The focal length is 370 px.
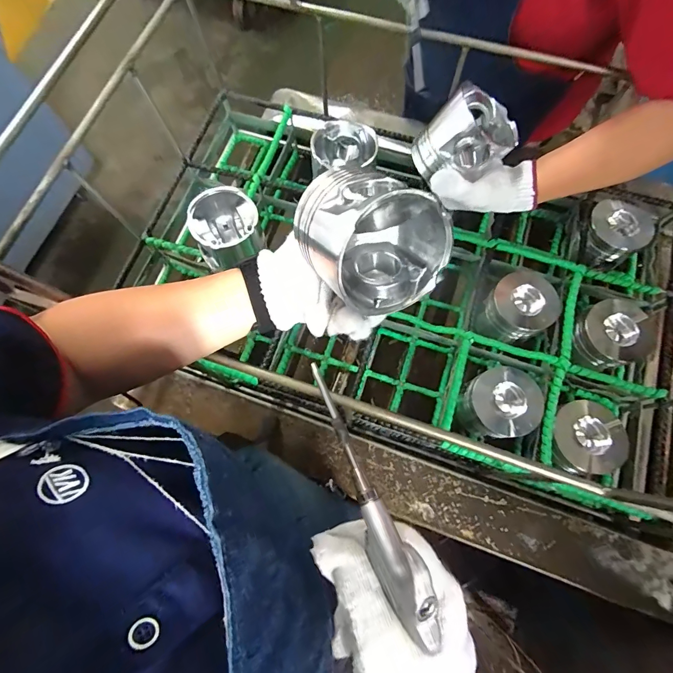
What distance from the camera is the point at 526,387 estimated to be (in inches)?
19.66

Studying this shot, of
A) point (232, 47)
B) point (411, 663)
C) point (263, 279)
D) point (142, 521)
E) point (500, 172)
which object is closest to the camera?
point (142, 521)

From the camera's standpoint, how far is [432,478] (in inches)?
21.10

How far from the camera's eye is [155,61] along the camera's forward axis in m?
1.599

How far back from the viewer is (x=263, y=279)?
0.334 metres

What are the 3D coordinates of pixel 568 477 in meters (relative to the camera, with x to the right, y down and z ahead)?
(0.201, 0.122, 0.323)

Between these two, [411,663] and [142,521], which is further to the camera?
[411,663]

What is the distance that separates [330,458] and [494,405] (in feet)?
0.805

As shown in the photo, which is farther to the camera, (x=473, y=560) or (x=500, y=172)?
(x=473, y=560)

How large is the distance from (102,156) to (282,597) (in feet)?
5.801

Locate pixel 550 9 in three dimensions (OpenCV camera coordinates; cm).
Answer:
(24.8, -37.8, 43.2)

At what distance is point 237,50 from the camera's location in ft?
5.457

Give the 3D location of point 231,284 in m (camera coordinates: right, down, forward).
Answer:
(-0.095, -0.048, 0.340)

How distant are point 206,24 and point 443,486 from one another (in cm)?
198.2

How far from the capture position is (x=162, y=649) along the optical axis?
155 mm

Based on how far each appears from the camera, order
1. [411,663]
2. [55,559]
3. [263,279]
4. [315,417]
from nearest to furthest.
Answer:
[55,559], [411,663], [263,279], [315,417]

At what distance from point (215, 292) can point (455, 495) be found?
1.415 ft

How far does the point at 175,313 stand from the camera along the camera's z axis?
323 millimetres

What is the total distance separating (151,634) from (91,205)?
1.773 metres

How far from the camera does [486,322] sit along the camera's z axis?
2.017 feet

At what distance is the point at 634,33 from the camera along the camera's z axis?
14.65 inches

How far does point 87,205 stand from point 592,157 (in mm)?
1741

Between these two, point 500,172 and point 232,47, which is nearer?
point 500,172
